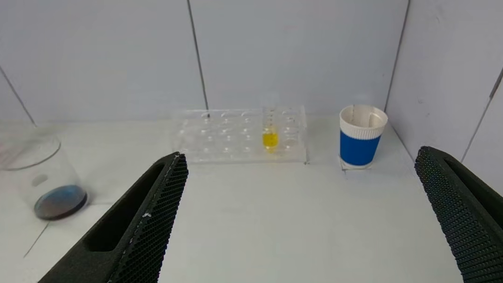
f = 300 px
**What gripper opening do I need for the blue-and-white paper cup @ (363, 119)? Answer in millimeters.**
63 millimeters

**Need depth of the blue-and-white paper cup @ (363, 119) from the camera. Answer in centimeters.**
52.0 centimeters

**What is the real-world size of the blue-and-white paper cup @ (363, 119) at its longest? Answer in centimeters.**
10.8 centimeters

